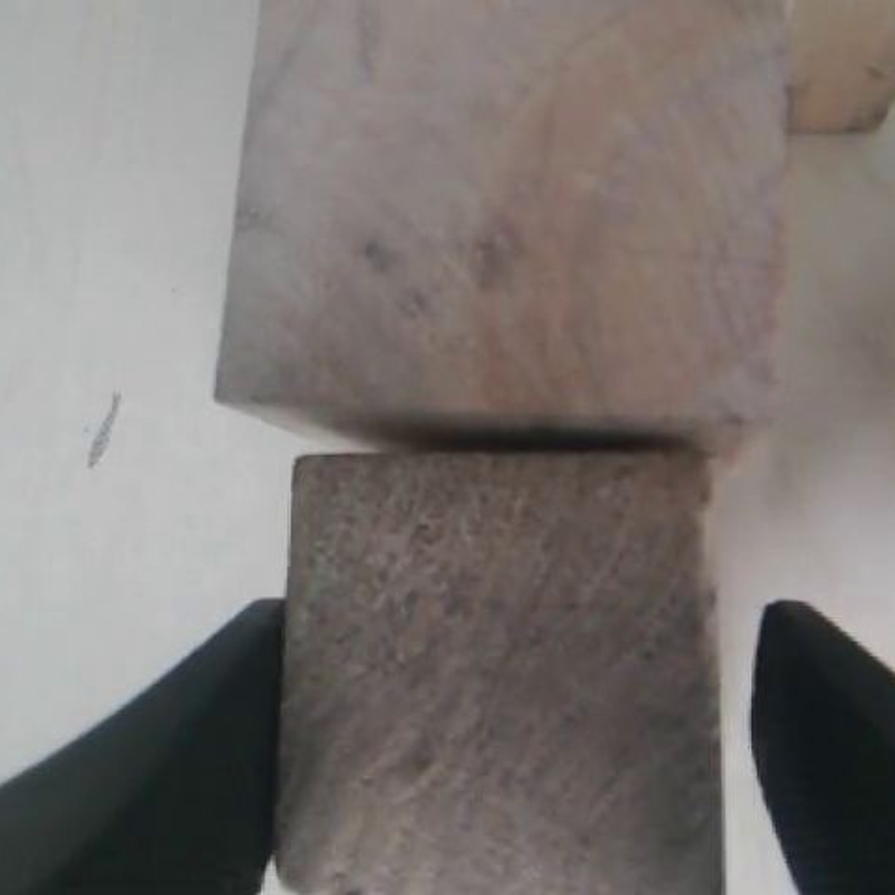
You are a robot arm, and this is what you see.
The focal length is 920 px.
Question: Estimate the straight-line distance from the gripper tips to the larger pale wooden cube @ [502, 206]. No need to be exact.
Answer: 0.06 meters.

